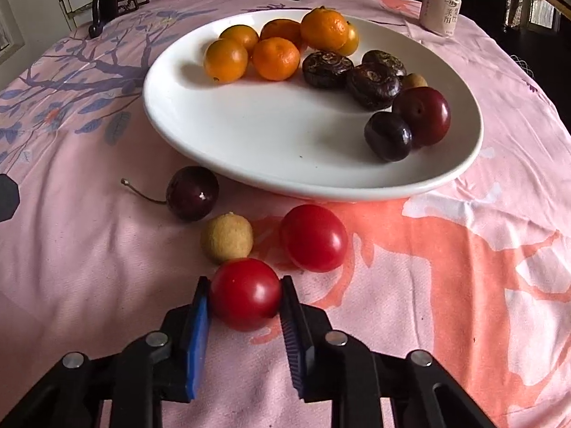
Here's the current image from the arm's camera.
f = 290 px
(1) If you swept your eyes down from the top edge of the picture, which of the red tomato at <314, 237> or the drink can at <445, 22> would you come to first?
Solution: the drink can
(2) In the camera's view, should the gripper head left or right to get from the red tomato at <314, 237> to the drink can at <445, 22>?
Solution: right
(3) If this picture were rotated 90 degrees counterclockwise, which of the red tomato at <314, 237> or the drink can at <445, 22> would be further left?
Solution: the drink can
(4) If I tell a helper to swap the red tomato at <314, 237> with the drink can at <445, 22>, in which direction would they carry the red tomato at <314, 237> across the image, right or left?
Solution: right
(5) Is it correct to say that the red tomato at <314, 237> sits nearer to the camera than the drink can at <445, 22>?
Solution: yes
